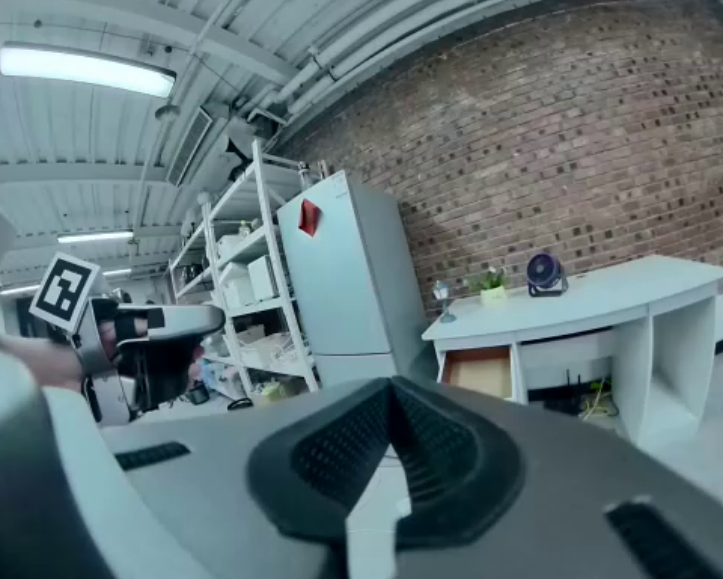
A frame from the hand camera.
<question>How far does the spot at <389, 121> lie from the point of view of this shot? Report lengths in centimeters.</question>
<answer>132.9</answer>
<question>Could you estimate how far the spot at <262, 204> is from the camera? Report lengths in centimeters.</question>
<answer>120.1</answer>
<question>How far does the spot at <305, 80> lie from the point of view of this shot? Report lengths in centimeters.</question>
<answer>121.0</answer>
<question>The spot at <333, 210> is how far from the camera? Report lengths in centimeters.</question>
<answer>98.4</answer>
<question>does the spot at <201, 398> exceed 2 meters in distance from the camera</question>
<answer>yes</answer>
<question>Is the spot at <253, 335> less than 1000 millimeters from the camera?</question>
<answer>no</answer>
